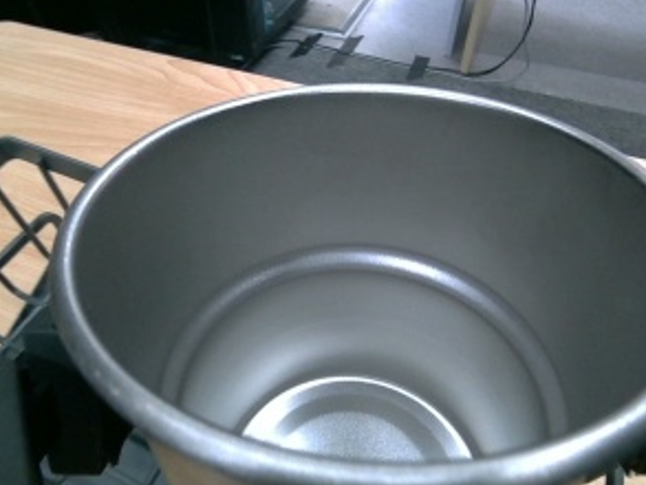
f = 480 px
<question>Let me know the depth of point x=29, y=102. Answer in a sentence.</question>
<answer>It's about 36cm away.</answer>
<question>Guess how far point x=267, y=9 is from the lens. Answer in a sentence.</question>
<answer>It's 149cm away.</answer>
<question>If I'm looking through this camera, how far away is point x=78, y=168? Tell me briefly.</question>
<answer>16cm from the camera.</answer>
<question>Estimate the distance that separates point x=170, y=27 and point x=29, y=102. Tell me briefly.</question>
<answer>roughly 115cm</answer>
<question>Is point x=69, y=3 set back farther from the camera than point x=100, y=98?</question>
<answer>Yes.</answer>
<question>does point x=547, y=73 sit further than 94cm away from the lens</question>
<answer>Yes.</answer>
